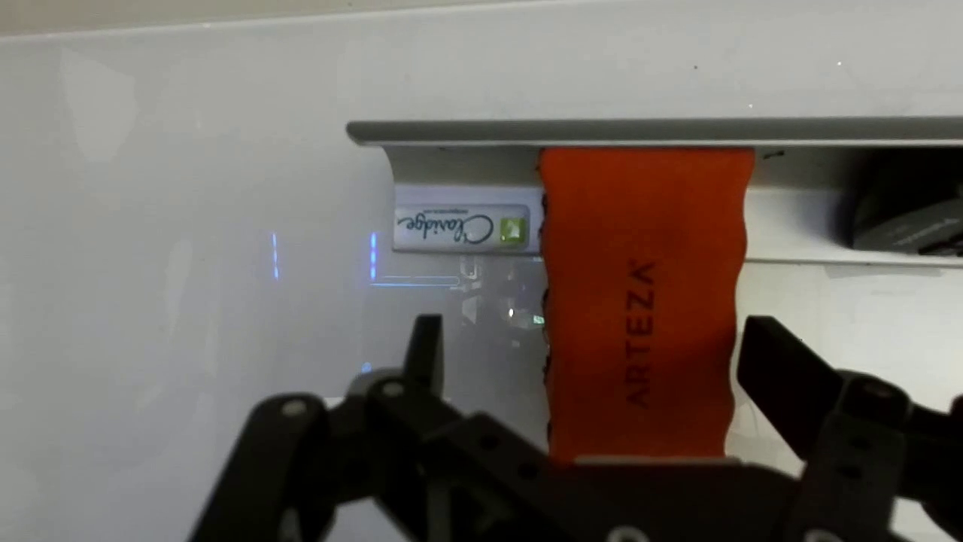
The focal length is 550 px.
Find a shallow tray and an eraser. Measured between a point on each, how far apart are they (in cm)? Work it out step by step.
Shallow tray: pixel (655, 129), depth ≈ 14.7 cm
Eraser: pixel (643, 302), depth ≈ 15.2 cm
Difference in the image plane ≈ 4.6 cm
Depth difference = 15.2 - 14.7 = 0.5 cm
Distance = √(difference in the image plane² + depth difference²) = √(4.6² + 0.5²) = 4.6 cm
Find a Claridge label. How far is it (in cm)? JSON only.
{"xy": [462, 227], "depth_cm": 20.4}
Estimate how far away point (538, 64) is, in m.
0.21
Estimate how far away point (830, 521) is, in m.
0.07
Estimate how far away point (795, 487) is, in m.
0.08
